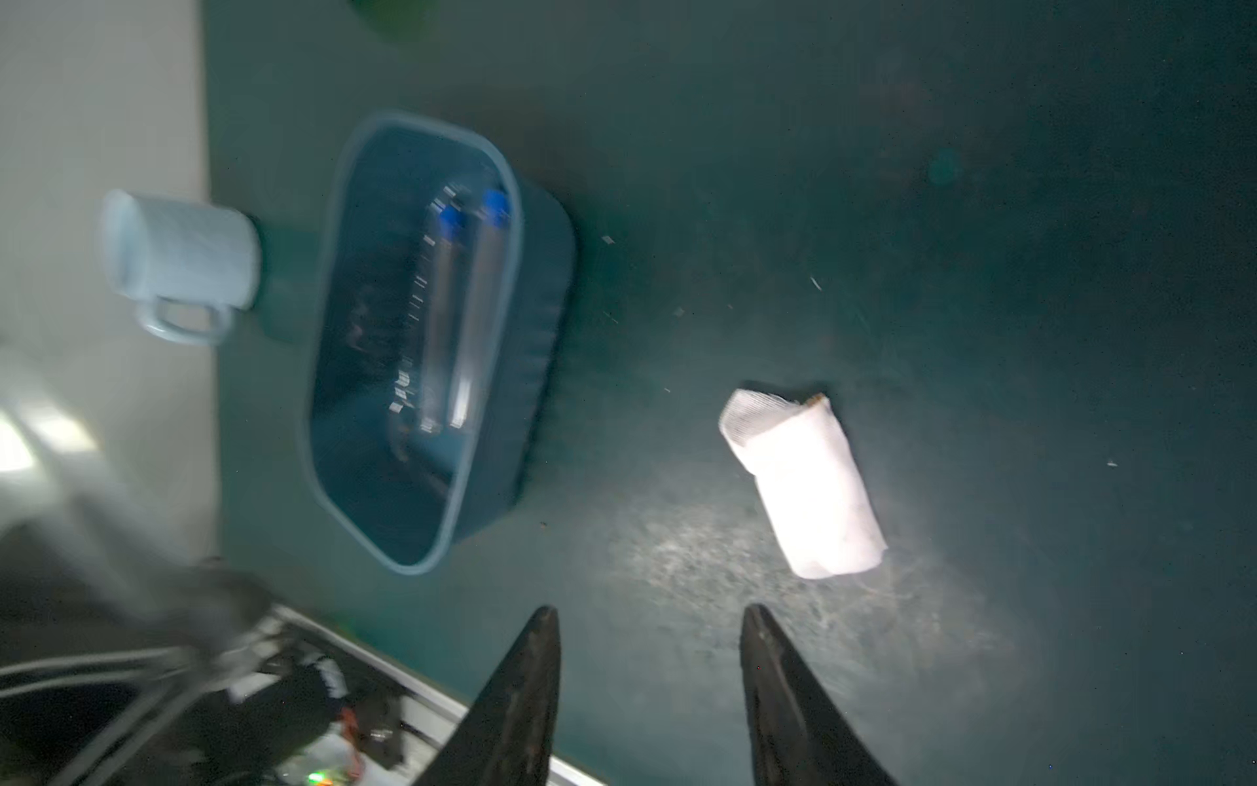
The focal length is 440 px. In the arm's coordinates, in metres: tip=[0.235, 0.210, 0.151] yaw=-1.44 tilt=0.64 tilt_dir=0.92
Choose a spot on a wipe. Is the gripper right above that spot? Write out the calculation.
Wipe: pixel (802, 483)
Where the gripper would land: (784, 490)
Error right in the picture: about 0.009 m
Error up in the picture: about 0.004 m
Picture right, in the arm's axes = (cos(yaw), sin(yaw)) = (cos(-1.44), sin(-1.44)) = (0.130, -0.991)
Picture up, in the arm's axes = (-sin(yaw), cos(yaw)) = (0.991, 0.130)
Move = error right * picture right + error up * picture up = 0.009 * (0.130, -0.991) + 0.004 * (0.991, 0.130) = (0.005, -0.008) m
New position = tip + move = (0.235, 0.210) + (0.005, -0.008) = (0.240, 0.202) m
Length of the move = sqrt(0.005^2 + (-0.008)^2) = 0.009 m
Lined up (within 0.02 m)? 0.009 < 0.02, so yes
